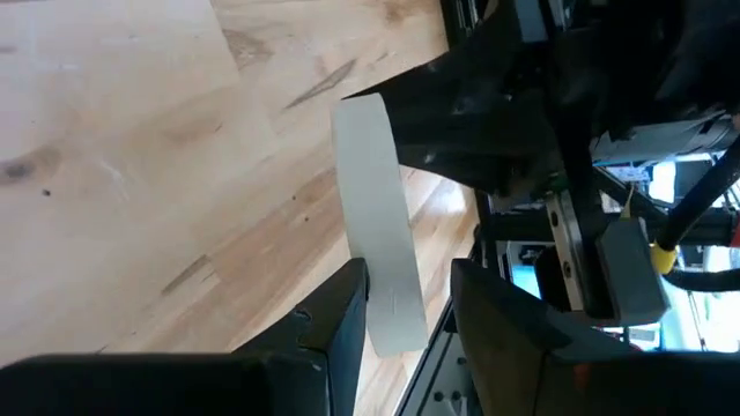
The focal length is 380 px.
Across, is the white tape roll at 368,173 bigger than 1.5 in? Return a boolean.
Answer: False
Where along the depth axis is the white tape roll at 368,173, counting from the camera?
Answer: Looks like 10.9 cm.
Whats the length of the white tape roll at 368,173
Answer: around 8.3 cm
